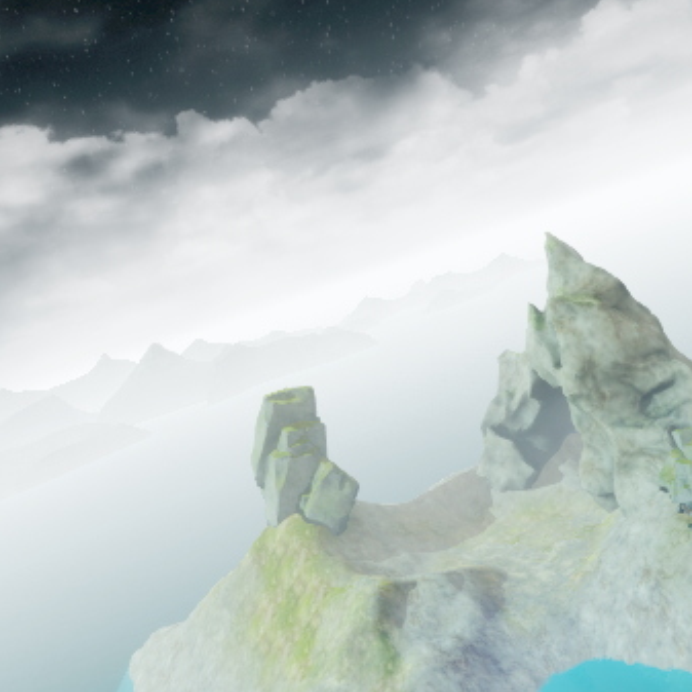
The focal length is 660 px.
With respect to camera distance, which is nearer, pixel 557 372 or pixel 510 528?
pixel 557 372

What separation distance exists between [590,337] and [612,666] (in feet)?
97.5

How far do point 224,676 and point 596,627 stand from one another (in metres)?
38.8

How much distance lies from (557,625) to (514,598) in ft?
17.8

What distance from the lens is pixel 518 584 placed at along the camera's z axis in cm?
6853

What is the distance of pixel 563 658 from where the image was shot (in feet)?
195

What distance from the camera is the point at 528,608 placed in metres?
64.2

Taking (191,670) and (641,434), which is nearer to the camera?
(641,434)

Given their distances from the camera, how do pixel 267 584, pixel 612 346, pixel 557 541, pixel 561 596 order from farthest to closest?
pixel 267 584, pixel 557 541, pixel 612 346, pixel 561 596

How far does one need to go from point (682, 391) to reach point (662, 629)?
78.0 ft

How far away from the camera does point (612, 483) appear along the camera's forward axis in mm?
70679

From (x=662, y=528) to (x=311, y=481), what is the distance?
132 feet

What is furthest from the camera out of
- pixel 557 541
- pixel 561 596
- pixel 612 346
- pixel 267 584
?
pixel 267 584

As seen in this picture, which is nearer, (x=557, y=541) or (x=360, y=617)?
(x=360, y=617)

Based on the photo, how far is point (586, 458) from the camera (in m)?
72.7

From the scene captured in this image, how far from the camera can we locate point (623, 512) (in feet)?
217

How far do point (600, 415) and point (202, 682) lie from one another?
50.8 metres

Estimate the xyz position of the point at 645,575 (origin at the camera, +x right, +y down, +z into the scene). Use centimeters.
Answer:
(2592, 1906, 5854)

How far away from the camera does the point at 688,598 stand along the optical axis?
55176mm

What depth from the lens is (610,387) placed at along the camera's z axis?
69.6 m

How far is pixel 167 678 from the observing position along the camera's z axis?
82509 mm

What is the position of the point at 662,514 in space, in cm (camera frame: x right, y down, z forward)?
(2892, 1472, 6099)

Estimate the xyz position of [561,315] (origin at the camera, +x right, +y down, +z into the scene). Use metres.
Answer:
(23.82, -3.75, 70.73)
